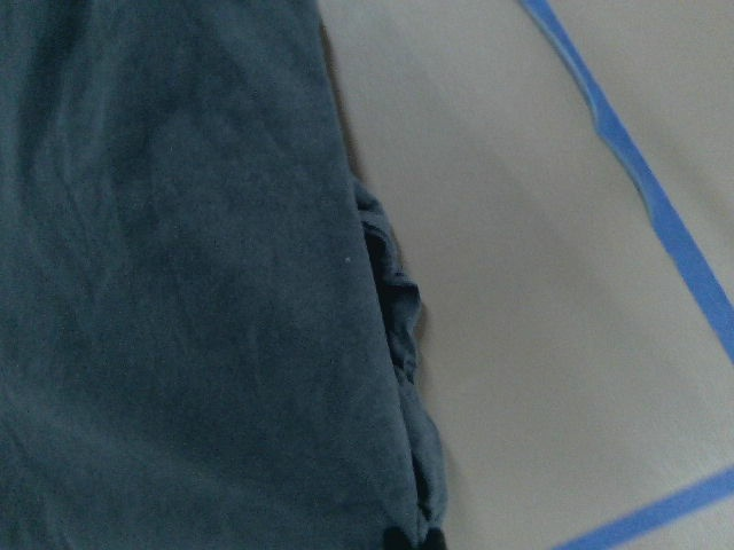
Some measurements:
[request] Between the spot at pixel <654, 504> and the spot at pixel <602, 86>, how far is it in inches?
[reply] Close to 6.3 inches.
[request] Between the spot at pixel <672, 407> and the spot at pixel <618, 29>, how far is it in inches?
[reply] Close to 5.6 inches.
[request] Between the spot at pixel <188, 398> and the spot at pixel <1, 379>, how far is it in inches?
[reply] Close to 3.5 inches.
[request] For this image, determine the depth of the spot at pixel <618, 29>. In inches, please.
[reply] The camera is 7.7 inches from the spot at pixel <618, 29>.
[request] Please tell me the depth of the spot at pixel <654, 504> as seen from the camera. In inches, please.
[reply] 8.0 inches.
[request] Depth reading at the spot at pixel <602, 86> in inches?
[reply] Looks like 7.7 inches.
